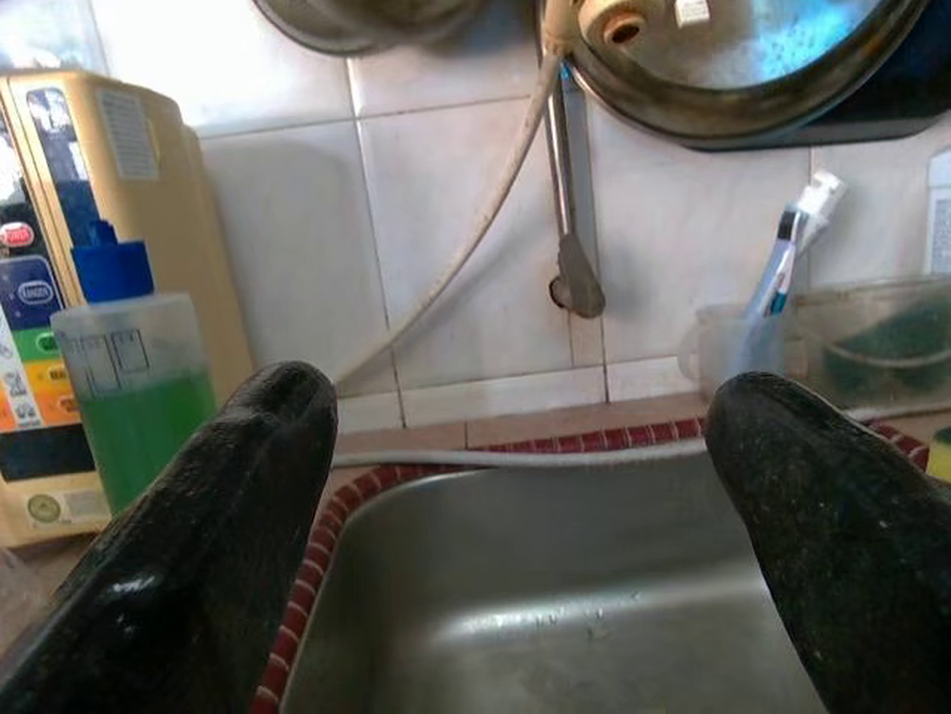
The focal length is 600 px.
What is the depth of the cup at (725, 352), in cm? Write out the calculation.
True size: about 8.6 cm
Opposite edges: (679, 352), (785, 352)
Apparent size = 785 - 679 = 106 px
Distance = focal length * true size / apparent size = 600 * 8.6 / 106 = 48.7 cm
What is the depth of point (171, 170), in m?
0.388
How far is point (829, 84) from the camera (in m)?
0.442
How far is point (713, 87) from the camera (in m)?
0.434
